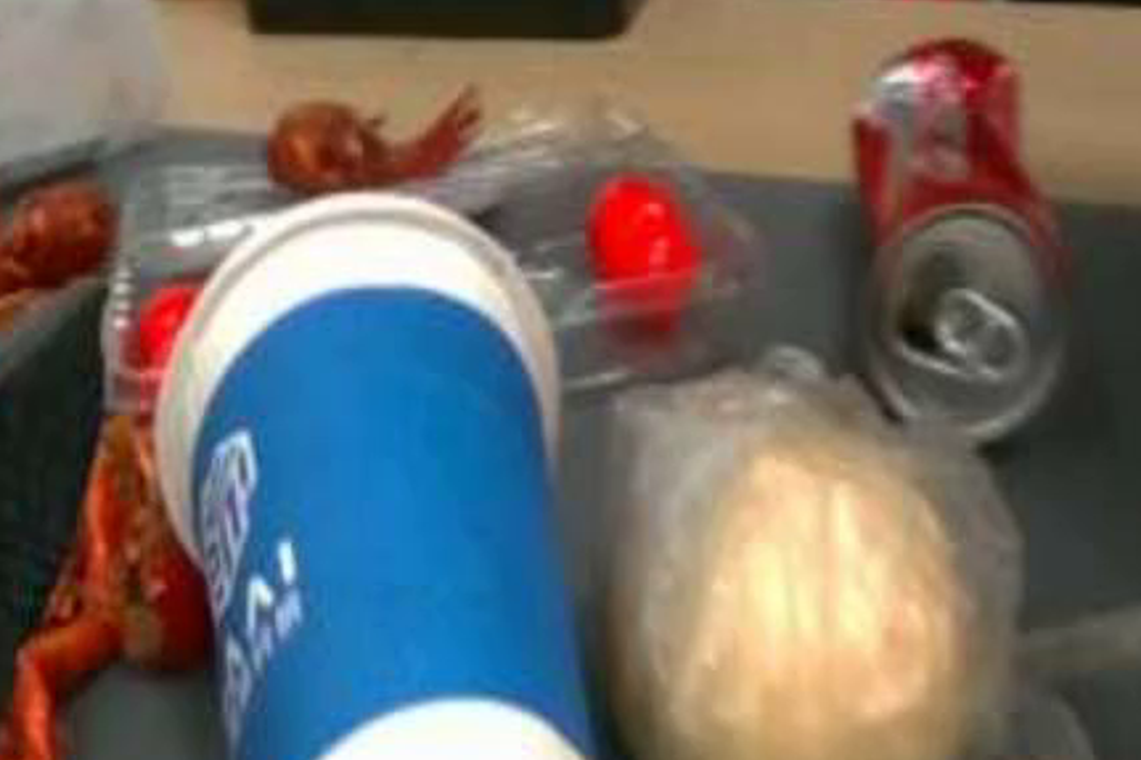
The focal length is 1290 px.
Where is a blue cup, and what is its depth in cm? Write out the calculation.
Pixel: (390, 589)
Opposite edges: (219, 672), (573, 630)
Apparent size = √((573 - 219)² + (672 - 630)²) = 356 px
True size ≈ 6.4 cm
Depth = focal length · true size / apparent size = 1290 · 6.4 / 356 = 23.2 cm
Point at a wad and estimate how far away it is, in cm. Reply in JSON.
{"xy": [803, 620], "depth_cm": 24.3}
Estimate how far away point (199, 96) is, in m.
0.66
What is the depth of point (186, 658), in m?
0.31
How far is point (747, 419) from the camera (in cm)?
26.6
